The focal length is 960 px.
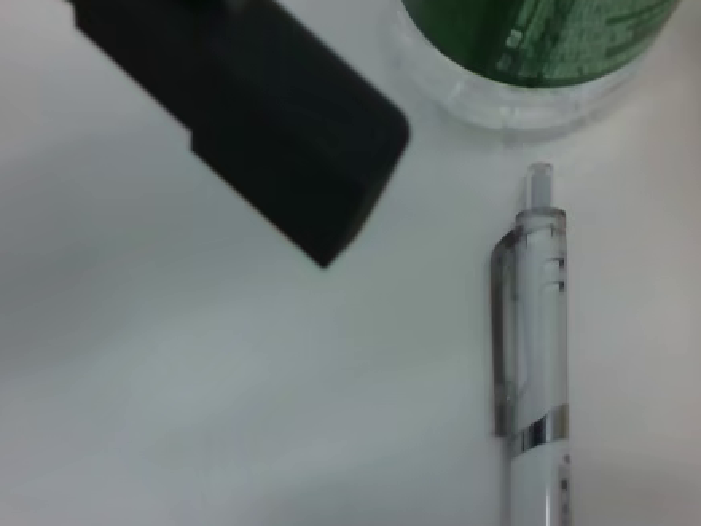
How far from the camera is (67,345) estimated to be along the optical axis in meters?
0.21

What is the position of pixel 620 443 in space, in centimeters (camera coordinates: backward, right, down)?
(-20.6, 5.7, 3.8)

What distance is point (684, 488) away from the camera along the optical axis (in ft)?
0.67

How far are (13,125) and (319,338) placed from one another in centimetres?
8.6

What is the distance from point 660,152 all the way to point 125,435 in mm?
135

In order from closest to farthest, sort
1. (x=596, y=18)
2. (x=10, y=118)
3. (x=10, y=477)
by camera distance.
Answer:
(x=596, y=18) < (x=10, y=477) < (x=10, y=118)

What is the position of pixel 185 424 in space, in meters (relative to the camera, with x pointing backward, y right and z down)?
(-0.202, -0.035, 0.034)

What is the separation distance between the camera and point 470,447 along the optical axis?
204 mm

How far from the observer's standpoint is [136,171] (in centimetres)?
21.9

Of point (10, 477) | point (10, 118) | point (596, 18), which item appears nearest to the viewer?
point (596, 18)

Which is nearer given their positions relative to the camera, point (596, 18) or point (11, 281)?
point (596, 18)

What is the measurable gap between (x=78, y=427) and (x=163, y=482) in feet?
0.07

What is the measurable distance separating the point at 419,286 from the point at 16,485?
96 mm

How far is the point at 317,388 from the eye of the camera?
206 mm

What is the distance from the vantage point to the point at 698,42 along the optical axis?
0.768ft

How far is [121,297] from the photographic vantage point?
21.0cm

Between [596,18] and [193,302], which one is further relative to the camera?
[193,302]

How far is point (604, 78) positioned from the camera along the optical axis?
199 millimetres

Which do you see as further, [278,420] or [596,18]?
[278,420]

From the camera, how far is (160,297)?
210 millimetres

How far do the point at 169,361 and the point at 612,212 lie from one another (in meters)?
0.10

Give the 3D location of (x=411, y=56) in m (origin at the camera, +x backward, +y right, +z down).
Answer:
(-0.210, 0.013, -0.044)

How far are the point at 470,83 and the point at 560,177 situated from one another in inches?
1.40
